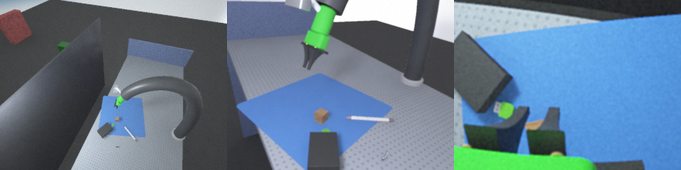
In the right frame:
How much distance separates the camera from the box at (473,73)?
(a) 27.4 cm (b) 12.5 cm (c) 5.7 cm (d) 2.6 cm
a
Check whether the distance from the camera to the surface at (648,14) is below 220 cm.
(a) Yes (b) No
a
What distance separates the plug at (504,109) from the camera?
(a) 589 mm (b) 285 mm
b
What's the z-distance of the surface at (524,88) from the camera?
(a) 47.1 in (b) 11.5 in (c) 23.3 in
b
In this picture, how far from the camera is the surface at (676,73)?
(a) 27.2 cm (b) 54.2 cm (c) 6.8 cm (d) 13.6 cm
a
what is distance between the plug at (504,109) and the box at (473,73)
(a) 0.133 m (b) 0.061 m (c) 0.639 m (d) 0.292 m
b
